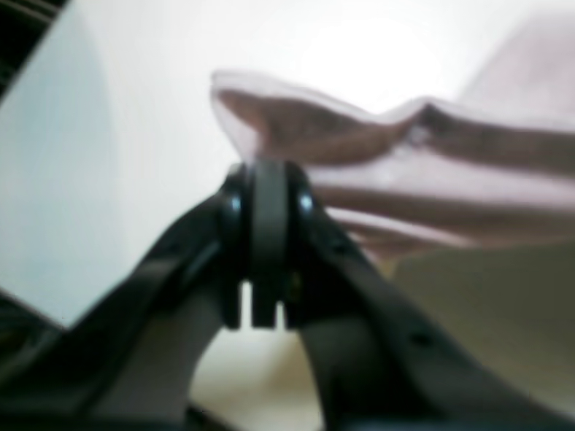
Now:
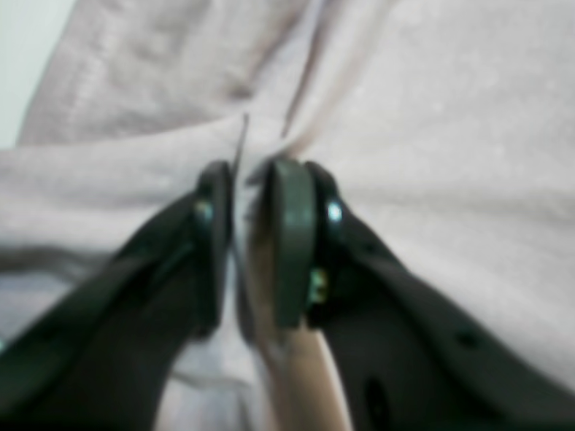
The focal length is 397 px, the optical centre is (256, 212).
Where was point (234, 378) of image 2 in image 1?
hidden
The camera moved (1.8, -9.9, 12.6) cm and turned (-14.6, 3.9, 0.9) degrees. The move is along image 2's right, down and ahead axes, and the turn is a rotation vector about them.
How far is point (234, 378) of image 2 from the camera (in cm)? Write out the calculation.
Match in image 1: hidden, so can't triangulate
Estimated depth: about 11.7 cm
